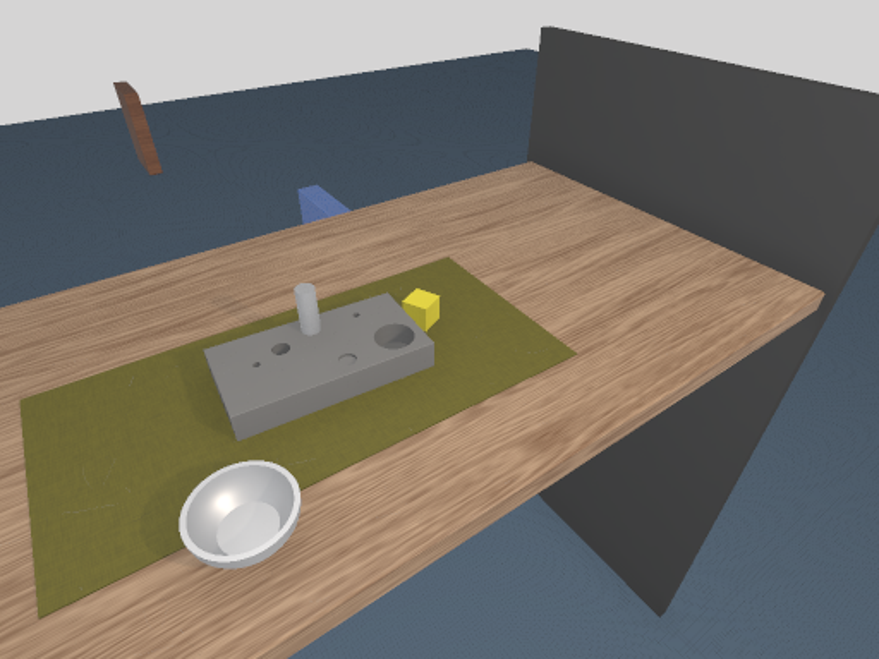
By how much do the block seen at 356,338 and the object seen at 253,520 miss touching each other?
51 millimeters

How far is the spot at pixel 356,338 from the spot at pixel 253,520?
198 millimeters

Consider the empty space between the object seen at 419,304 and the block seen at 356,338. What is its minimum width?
6 millimeters

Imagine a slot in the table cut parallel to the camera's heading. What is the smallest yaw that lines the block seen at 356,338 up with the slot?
59 deg

